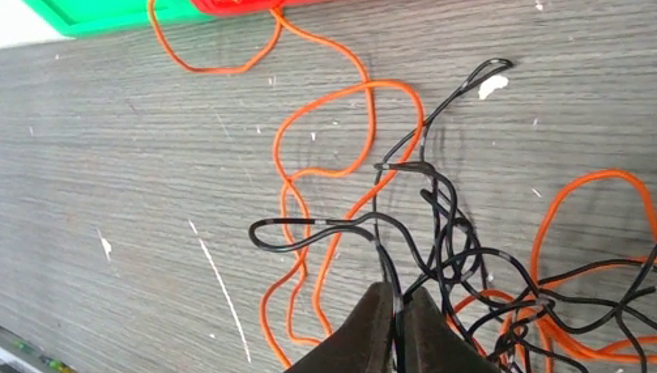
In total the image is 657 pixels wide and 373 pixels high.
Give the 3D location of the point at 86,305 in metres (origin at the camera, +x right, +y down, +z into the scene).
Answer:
(-0.161, 0.081, 0.401)

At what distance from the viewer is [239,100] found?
270mm

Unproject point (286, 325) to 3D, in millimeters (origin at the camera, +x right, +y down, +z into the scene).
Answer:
(-18, 63, 258)

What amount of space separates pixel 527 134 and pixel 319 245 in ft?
0.339

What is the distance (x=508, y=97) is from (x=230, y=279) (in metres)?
0.169

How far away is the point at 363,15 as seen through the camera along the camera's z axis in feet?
0.706

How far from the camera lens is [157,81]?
1.040 feet

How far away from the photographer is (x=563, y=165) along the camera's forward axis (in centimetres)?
16.4

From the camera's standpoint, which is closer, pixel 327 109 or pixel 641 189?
pixel 641 189

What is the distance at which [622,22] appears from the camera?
0.150m

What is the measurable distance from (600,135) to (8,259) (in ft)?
1.590

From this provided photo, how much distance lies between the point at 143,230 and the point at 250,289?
9.8 centimetres

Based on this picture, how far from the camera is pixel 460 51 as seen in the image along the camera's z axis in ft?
0.614

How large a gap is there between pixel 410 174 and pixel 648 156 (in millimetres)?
82

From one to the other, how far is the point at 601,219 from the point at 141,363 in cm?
29.5

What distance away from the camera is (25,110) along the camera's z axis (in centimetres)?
44.1

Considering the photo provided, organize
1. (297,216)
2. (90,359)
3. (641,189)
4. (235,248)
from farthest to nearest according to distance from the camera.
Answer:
1. (90,359)
2. (235,248)
3. (297,216)
4. (641,189)

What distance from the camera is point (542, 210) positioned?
170mm

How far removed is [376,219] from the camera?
0.705 feet

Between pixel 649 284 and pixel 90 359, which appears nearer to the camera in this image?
pixel 649 284

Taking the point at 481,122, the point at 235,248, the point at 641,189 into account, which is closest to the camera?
the point at 641,189

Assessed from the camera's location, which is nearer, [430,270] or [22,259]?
[430,270]

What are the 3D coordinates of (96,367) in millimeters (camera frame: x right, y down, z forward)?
(-157, 124, 401)
